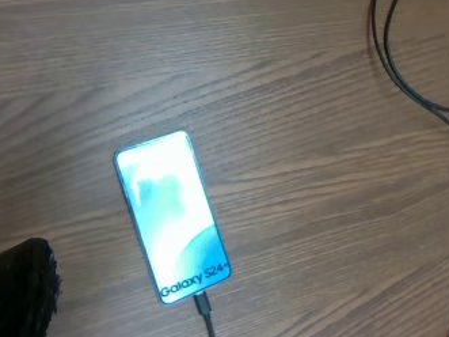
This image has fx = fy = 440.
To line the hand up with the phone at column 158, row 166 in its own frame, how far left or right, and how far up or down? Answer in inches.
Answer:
left by 4.5 inches / down by 6.9 inches
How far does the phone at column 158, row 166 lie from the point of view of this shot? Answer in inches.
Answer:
around 17.4 inches
